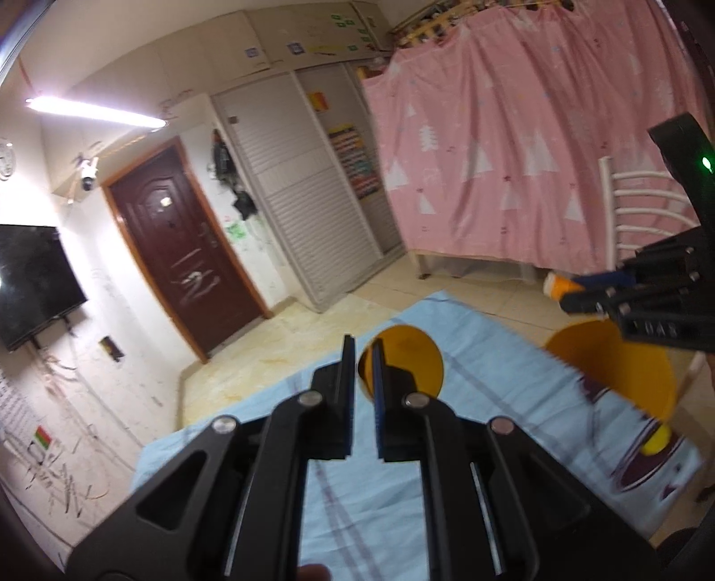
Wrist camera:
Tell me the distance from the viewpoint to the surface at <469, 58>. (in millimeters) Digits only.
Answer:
949
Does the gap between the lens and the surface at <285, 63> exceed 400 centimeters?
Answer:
nope
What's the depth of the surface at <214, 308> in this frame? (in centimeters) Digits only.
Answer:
236.7
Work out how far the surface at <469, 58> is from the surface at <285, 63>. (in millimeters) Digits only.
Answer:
1586
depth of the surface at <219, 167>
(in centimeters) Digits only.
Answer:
176.7
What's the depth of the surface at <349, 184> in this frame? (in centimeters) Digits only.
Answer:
224.5
